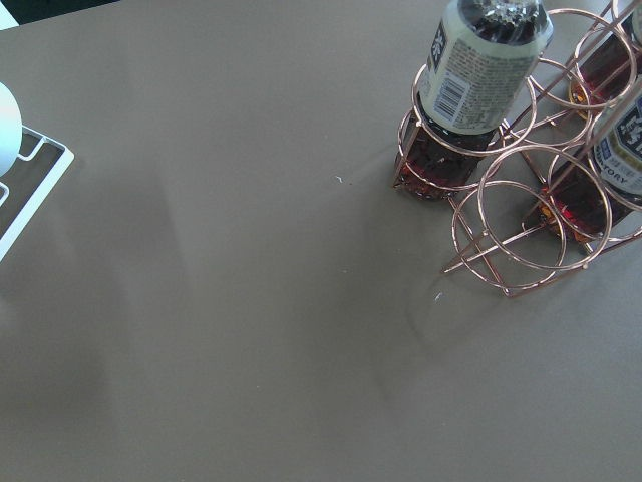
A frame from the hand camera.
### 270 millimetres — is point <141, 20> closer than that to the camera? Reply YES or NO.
NO

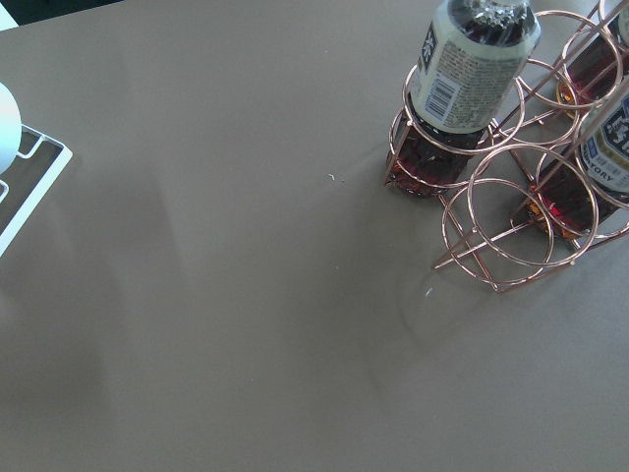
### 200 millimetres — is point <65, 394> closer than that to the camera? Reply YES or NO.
NO

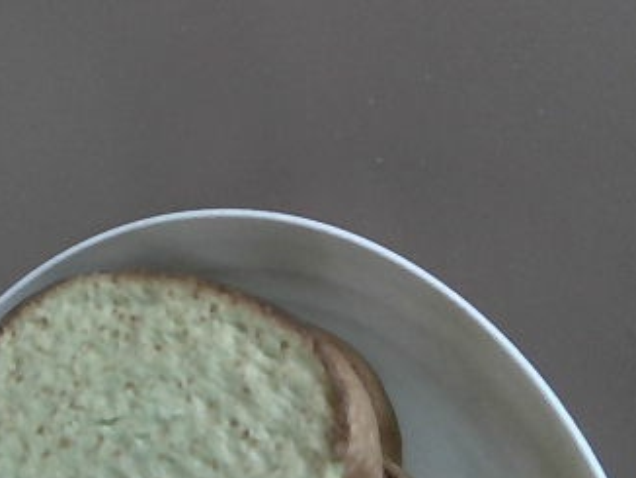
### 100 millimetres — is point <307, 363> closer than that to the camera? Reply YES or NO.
NO

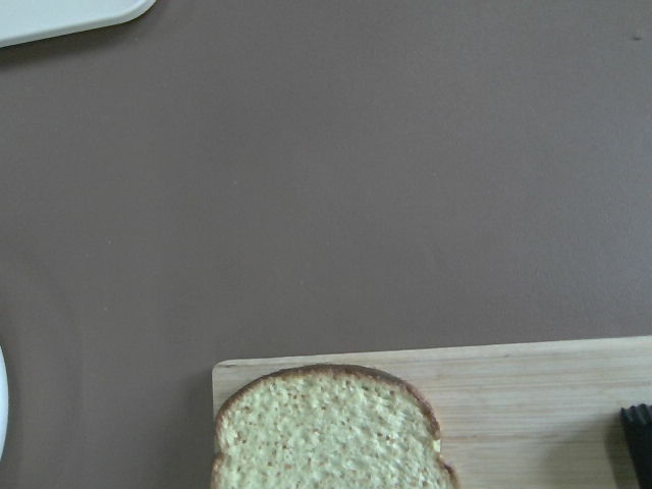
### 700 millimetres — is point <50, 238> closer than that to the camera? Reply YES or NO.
YES

